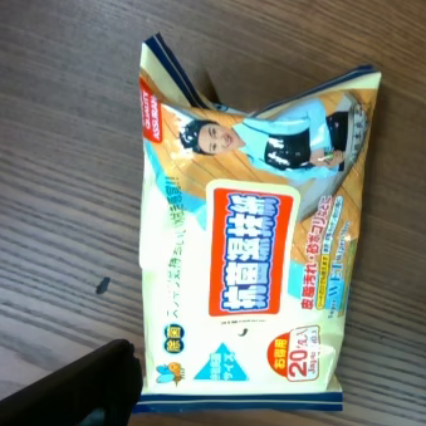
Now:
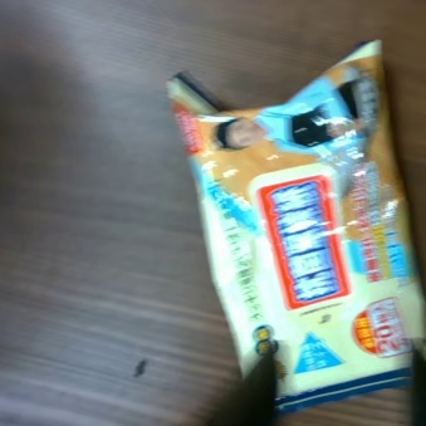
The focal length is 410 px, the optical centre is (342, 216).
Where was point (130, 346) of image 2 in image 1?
[92, 262]
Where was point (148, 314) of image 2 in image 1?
[117, 230]
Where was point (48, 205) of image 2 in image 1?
[5, 86]
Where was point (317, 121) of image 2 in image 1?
moved
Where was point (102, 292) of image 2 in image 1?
[65, 198]
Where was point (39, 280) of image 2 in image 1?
out of view
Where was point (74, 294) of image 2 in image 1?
[31, 196]
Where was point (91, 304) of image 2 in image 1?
[50, 210]
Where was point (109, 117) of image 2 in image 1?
out of view
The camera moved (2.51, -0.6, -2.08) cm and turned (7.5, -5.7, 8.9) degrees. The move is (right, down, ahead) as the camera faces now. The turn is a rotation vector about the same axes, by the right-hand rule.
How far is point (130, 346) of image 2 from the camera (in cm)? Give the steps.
In image 1: (92, 262)
Lens distortion: small
With the camera's turn undone = (92, 262) rotated by (-7.5, 5.7, -8.9) degrees = (152, 348)
Parallax in x = 152 − 130 = 22 px
Pixels from centre = 152 − 342 = -190 px
Depth = (focal length × move right − pixels from centre × move ahead) ÷ parallax = (410 × 2.51 − (-190) × (-2.08)) ÷ 22 = (1029.1 − 395.2) ÷ 22 = 633.9 ÷ 22 = 28.8 cm
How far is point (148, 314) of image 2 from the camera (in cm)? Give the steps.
In image 1: (117, 230)
Lens distortion: small
With the camera's turn undone = (117, 230) rotated by (-7.5, 5.7, -8.9) degrees = (173, 313)
Parallax in x = 173 − 148 = 25 px
Pixels from centre = 173 − 342 = -169 px
Depth = (focal length × move right − pixels from centre × move ahead) ÷ parallax = (410 × 2.51 − (-169) × (-2.08)) ÷ 25 = (1029.1 − 351.52) ÷ 25 = 677.58 ÷ 25 = 27.1 cm
